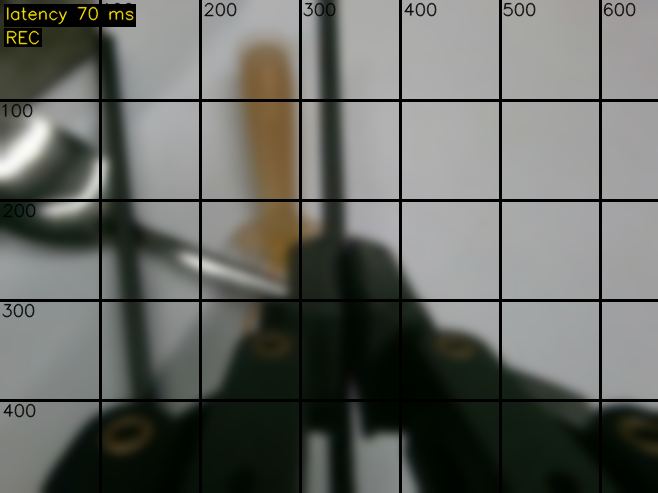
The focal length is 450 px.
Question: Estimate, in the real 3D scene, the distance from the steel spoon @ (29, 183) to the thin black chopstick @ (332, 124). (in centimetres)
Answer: 8.7

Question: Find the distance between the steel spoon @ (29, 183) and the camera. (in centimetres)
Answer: 12.0

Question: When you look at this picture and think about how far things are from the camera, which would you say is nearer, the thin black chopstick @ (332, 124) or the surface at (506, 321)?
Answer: thin black chopstick @ (332, 124)

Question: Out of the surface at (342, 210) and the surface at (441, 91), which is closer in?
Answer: surface at (342, 210)

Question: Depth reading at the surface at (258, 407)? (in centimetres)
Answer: 5.8

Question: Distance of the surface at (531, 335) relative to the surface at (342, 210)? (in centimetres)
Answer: 8.0

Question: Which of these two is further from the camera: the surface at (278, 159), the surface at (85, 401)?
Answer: surface at (278, 159)

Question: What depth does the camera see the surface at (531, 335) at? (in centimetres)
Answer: 14.5

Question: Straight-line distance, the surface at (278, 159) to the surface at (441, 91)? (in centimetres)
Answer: 8.2

